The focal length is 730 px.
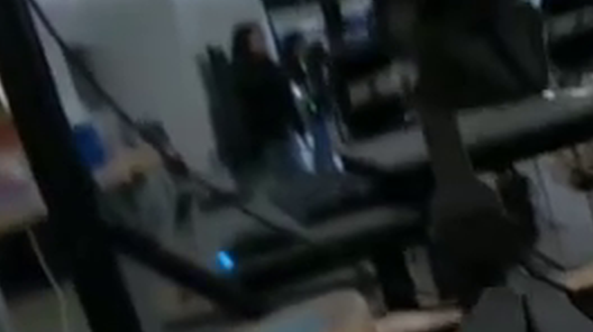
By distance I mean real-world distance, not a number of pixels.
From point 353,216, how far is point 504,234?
1.855 feet

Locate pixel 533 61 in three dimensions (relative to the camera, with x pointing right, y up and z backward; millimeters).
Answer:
(148, 66, -442)

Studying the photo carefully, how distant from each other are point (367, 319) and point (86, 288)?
27.6 cm

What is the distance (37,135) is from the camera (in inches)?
27.77

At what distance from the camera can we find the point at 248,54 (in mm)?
4693

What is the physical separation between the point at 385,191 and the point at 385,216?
0.123 m

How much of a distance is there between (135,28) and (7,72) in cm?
405.2

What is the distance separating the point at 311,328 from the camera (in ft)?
2.063

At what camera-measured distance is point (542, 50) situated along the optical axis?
0.467 m

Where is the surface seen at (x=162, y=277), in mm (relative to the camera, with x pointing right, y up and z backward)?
(-122, -106, -728)

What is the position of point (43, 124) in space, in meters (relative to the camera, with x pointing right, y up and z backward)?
(-0.217, 0.036, -0.704)

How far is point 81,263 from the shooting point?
71.7 centimetres

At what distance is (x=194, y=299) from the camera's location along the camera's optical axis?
73.2 centimetres

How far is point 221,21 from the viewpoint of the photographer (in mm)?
4674

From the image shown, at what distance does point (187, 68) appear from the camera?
15.390 ft

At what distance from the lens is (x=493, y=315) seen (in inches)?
3.55

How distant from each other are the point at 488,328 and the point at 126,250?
66.6cm
